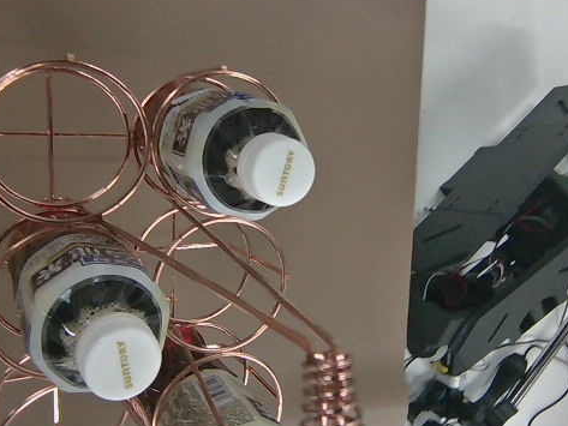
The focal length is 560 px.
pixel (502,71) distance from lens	88.6 cm.
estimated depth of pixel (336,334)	63.2 cm.
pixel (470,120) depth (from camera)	85.5 cm.
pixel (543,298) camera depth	68.1 cm.
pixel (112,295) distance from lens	26.8 cm.
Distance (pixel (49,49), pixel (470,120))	61.2 cm.
